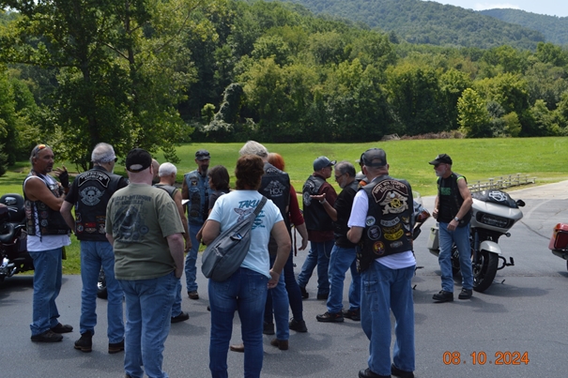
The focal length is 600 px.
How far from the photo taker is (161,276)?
15.2ft

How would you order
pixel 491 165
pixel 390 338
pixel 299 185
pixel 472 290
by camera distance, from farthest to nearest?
1. pixel 491 165
2. pixel 299 185
3. pixel 472 290
4. pixel 390 338

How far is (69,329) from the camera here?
6.28 m

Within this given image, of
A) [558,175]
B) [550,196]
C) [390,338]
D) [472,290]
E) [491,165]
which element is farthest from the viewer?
[491,165]

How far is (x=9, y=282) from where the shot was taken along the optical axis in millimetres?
8628

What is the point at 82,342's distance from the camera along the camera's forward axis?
5.69 metres

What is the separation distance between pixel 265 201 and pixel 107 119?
85.2ft

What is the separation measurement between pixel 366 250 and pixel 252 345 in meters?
1.28

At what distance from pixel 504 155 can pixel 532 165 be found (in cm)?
788

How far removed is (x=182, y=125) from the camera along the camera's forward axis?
35668 millimetres

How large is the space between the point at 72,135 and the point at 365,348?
27.9 meters

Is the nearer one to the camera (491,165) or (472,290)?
(472,290)

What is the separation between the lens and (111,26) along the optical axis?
2930cm

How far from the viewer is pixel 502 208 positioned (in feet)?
27.4

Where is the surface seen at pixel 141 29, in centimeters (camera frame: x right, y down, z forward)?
(-793, -887, 3307)

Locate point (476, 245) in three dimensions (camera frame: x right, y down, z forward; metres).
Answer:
(2.70, 0.79, 8.34)

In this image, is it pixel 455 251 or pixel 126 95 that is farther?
pixel 126 95

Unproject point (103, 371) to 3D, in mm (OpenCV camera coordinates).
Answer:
(-1569, 1593, 5185)

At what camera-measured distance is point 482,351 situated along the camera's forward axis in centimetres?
573

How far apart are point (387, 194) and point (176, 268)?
72.0 inches

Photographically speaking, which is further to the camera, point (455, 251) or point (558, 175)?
point (558, 175)

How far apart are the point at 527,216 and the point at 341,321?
14381 mm

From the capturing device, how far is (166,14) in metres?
34.1
